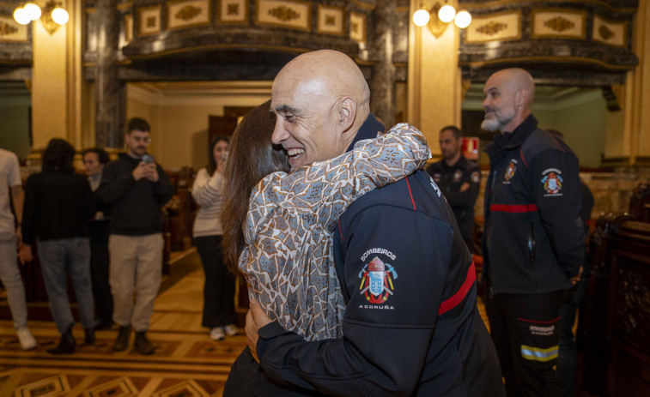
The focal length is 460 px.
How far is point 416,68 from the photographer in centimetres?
722

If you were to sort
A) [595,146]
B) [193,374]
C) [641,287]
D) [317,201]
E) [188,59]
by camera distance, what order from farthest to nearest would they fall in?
[595,146]
[188,59]
[193,374]
[641,287]
[317,201]

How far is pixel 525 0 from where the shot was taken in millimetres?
6934

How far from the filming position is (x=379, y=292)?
0.84 metres

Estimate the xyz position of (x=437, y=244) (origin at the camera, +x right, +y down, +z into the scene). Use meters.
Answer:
(0.21, 0.09, 0.88)

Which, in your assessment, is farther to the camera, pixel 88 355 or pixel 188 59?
pixel 188 59

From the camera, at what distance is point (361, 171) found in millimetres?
880

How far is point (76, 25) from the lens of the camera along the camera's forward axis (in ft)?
24.2

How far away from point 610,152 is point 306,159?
8553 mm

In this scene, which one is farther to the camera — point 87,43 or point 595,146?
point 595,146

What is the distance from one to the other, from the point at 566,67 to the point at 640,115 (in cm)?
151

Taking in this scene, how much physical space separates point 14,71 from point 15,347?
5729 mm

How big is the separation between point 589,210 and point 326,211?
2.85 m

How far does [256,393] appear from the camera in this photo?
3.43 ft

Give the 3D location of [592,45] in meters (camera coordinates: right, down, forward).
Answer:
(4.05, -2.33, 6.96)

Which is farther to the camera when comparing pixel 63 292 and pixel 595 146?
pixel 595 146

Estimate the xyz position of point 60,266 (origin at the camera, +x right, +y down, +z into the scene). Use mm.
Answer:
(-2048, 525, 3555)

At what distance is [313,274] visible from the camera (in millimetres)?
960

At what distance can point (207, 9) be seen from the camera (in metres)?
6.75

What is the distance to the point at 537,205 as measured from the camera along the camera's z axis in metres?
2.05

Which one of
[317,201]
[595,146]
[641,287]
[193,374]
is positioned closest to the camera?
[317,201]

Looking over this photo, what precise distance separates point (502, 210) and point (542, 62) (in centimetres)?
582

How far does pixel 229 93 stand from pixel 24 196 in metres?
9.66
